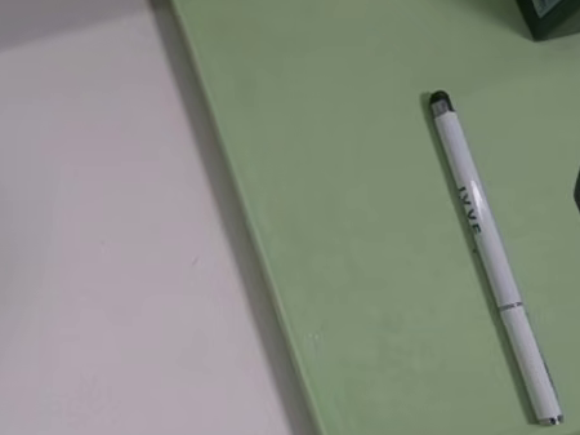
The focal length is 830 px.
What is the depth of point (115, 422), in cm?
30.6
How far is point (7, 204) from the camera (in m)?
0.324
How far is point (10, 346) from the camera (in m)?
0.309
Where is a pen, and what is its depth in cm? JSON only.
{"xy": [493, 256], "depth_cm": 33.0}
